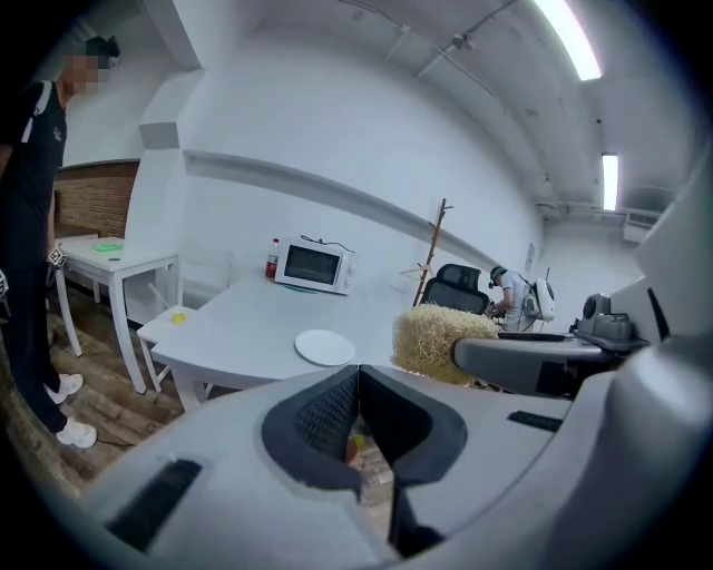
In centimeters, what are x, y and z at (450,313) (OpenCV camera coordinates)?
(7.7, 2.4, 12.7)

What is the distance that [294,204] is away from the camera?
3.809 feet

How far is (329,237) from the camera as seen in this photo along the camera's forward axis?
130.4 centimetres

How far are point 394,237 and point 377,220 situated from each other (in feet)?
0.754

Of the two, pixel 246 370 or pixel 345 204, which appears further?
pixel 345 204

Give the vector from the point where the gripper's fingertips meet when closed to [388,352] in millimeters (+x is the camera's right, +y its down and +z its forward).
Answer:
(83, 147, 363)

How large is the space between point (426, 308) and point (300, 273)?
788 mm

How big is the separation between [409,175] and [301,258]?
117.0 centimetres

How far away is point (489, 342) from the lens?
0.087m

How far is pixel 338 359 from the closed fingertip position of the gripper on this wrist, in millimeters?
290

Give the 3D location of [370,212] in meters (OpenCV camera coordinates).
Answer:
(0.110, -0.621, 1.363)

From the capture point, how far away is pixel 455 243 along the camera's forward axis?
1.728 m

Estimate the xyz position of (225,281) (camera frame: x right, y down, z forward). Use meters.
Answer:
(-0.801, -0.022, 0.869)

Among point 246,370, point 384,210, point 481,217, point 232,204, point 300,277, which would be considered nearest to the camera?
point 246,370

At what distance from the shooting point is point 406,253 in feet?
5.123

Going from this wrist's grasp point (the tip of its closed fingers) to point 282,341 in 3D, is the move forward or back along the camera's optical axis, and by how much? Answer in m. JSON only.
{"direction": "forward", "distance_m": 0.275}

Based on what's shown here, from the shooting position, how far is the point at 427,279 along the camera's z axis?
1472mm

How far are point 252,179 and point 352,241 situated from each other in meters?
0.924

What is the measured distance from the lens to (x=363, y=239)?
4.589ft

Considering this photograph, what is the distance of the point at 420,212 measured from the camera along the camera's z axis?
1369 millimetres

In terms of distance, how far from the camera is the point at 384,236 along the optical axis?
1.456 metres

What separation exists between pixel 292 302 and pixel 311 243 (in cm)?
32.8

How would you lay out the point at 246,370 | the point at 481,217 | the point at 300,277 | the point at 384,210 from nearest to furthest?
the point at 246,370 < the point at 300,277 < the point at 384,210 < the point at 481,217

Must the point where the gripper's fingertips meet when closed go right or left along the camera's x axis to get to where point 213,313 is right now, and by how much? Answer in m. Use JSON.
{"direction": "left", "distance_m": 0.413}

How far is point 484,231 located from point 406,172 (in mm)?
1260

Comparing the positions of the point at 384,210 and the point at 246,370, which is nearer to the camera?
the point at 246,370

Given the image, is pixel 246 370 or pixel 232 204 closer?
pixel 246 370
